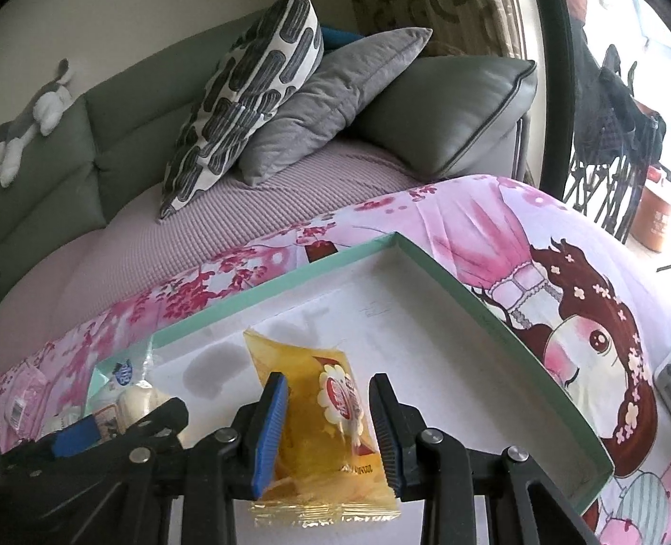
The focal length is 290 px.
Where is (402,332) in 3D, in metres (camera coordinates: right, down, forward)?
(0.046, 0.041, 0.195)

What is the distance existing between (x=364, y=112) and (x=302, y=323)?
0.419 meters

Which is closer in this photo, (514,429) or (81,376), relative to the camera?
(514,429)

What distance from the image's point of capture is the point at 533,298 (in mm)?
192

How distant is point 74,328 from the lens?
11.60 inches

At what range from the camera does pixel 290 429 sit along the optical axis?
10.8cm

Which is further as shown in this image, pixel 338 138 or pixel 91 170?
pixel 91 170

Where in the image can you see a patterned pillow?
[248,92]

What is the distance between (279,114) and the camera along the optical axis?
410 mm

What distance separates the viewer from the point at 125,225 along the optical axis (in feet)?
1.610

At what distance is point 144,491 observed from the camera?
4.3 cm

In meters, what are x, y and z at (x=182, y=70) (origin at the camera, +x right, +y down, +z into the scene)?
(-0.470, -0.664, 0.676)

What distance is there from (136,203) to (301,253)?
614 mm

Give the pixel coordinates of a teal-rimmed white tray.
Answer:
[432, 336]

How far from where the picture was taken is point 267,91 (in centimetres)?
35.7

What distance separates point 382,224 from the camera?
0.978 feet

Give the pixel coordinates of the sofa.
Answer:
(82, 159)

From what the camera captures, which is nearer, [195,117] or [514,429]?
[514,429]

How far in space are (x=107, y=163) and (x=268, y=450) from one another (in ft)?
3.347

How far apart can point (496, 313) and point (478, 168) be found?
11.85 inches
